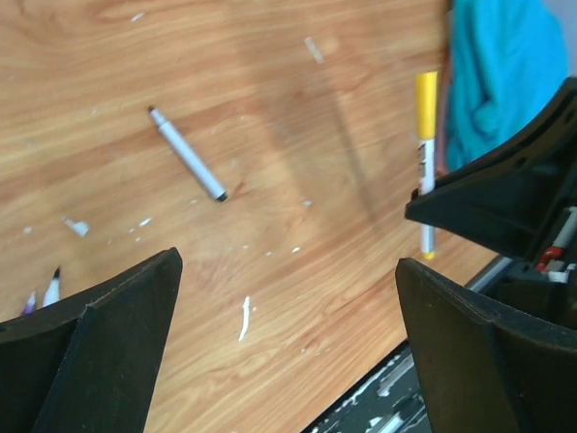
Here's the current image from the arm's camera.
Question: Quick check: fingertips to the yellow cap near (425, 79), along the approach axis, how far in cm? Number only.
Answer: 11.9

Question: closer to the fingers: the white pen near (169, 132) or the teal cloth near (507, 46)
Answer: white pen

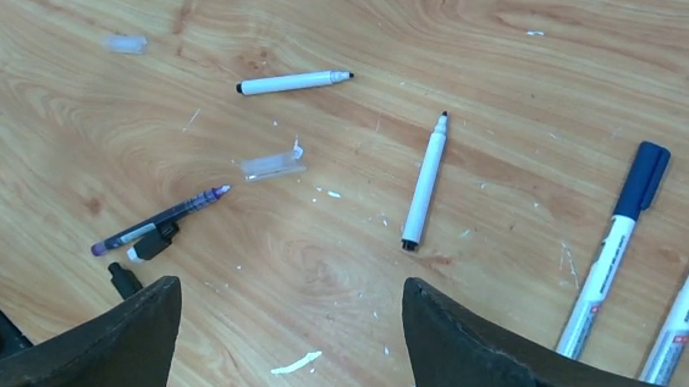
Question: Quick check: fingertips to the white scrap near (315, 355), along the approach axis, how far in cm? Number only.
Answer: 4.2

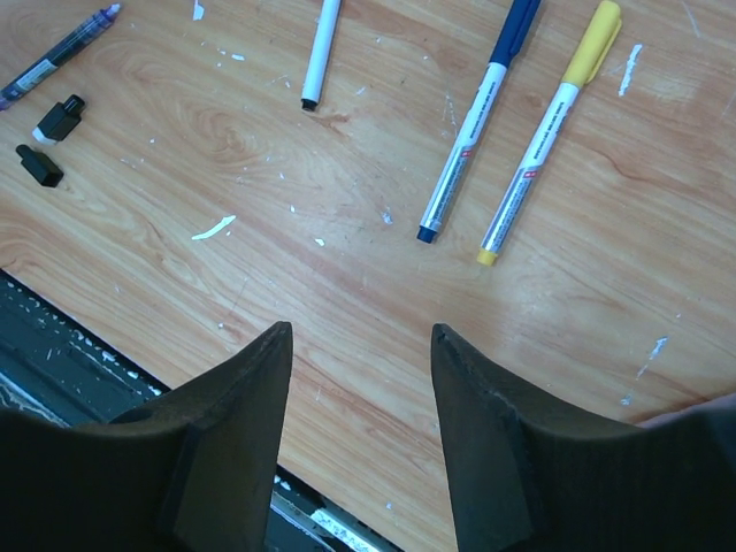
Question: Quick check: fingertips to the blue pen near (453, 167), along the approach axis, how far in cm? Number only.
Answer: 11.5

